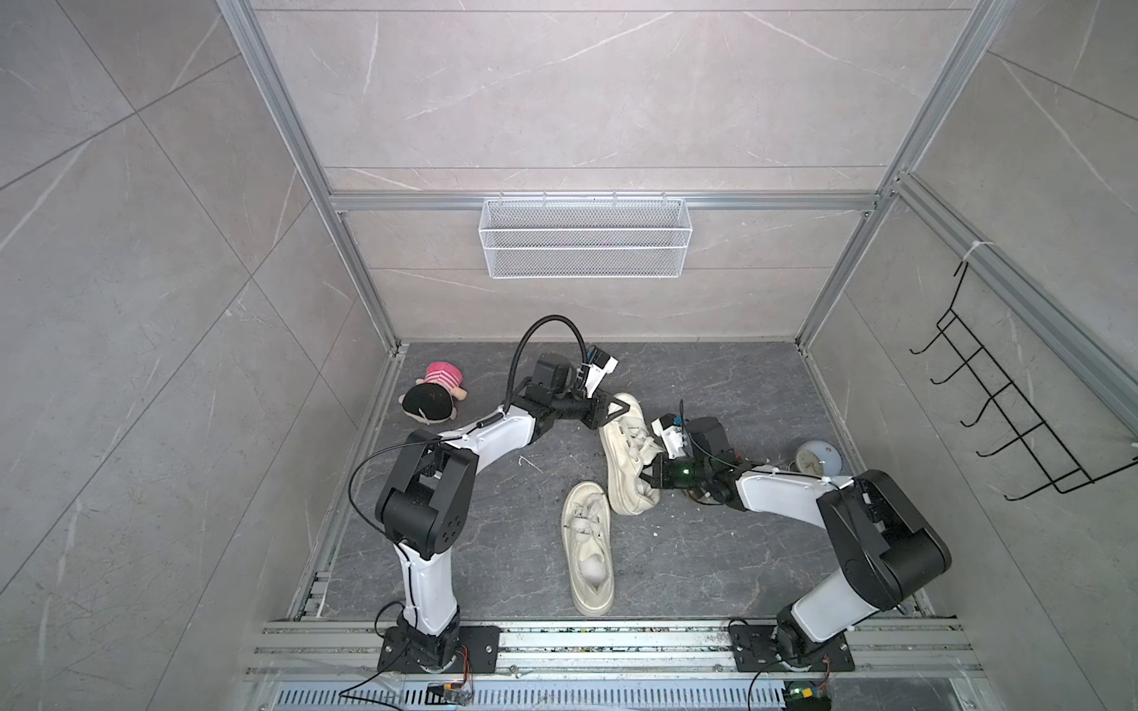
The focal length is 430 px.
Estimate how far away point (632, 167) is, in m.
0.894
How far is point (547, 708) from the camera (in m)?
0.703
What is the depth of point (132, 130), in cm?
54.1
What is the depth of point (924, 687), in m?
0.723
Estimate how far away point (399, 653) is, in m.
0.745
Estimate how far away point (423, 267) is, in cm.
108.0
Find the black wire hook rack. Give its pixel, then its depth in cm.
(1065, 473), 59.4 cm
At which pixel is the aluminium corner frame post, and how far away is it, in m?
(981, 22), 0.699 m
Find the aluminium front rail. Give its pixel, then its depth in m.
(300, 664), 0.744 m
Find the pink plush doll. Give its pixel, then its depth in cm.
(434, 396), 100.1 cm
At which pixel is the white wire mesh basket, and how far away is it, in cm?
(512, 246), 95.6 cm
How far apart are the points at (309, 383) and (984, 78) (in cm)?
137.0
